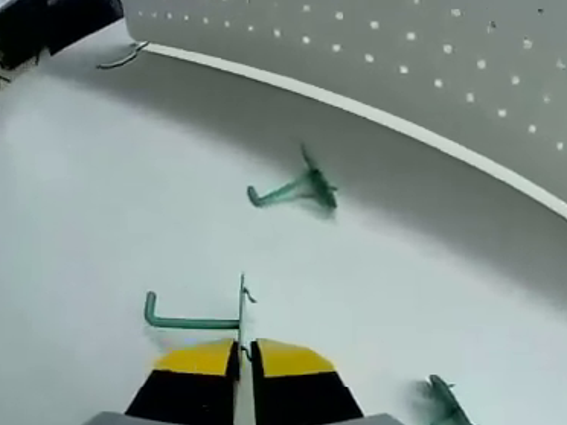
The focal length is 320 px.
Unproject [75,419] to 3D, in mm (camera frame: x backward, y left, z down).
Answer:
(-103, 91, 100)

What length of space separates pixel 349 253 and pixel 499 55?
15.5 centimetres

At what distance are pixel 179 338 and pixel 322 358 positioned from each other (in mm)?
76

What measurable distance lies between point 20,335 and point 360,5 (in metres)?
0.29

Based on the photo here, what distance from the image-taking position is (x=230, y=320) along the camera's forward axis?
0.465 ft

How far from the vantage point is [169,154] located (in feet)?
0.69

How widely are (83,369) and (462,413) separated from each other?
17.0cm

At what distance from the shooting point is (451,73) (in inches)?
7.03

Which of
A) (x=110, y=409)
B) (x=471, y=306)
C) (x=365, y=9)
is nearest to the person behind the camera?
(x=110, y=409)

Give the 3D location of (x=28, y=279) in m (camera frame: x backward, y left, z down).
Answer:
(-0.144, 0.149, 0.044)

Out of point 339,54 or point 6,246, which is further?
point 339,54

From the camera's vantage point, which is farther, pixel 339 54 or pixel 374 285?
pixel 339 54

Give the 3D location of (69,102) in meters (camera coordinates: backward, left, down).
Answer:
(-0.259, 0.214, -0.109)

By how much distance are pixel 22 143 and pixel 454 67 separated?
358 millimetres

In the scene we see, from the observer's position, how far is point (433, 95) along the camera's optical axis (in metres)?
0.20

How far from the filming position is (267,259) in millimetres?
164

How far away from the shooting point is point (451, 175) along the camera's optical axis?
206mm

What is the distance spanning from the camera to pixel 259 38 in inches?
9.46

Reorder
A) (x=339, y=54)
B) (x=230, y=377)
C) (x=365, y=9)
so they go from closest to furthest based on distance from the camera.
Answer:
(x=230, y=377)
(x=365, y=9)
(x=339, y=54)

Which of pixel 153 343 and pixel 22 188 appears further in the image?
pixel 22 188

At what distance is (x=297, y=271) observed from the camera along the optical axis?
161 millimetres

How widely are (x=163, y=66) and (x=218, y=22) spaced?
85 mm

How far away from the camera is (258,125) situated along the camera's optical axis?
231 mm
